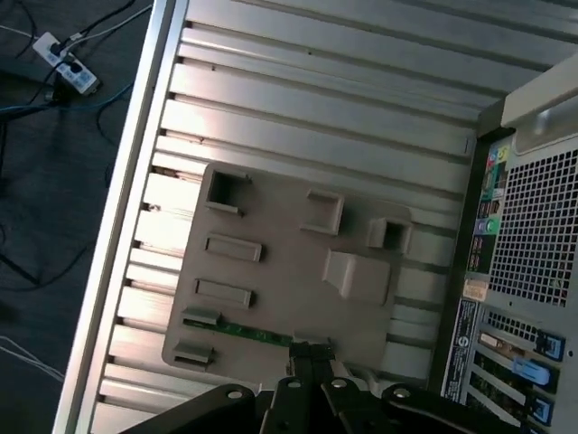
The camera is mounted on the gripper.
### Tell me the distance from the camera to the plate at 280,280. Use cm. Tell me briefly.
Roughly 36.2 centimetres.

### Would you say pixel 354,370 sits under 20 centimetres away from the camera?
No.

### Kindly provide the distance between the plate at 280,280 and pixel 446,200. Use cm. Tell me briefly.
Around 19.4 centimetres.

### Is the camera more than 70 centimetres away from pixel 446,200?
No.

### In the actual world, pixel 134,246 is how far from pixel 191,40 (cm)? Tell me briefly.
Just about 22.6 centimetres.

